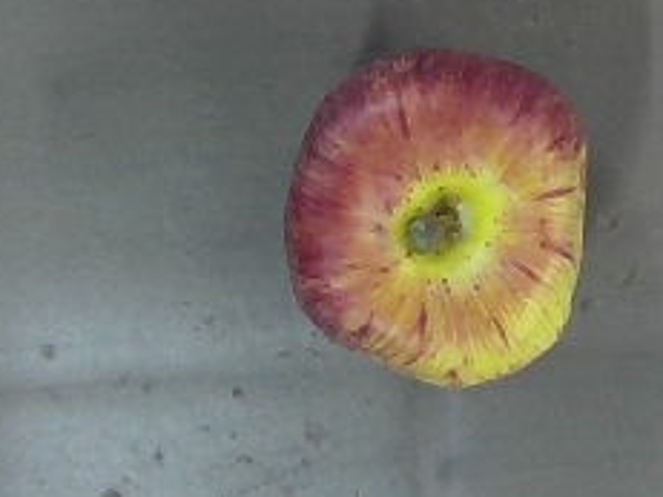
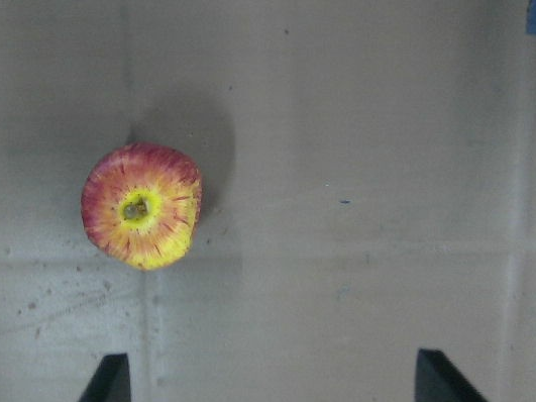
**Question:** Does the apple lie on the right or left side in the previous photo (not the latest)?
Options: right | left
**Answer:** right

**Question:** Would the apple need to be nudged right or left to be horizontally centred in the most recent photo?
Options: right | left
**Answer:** right

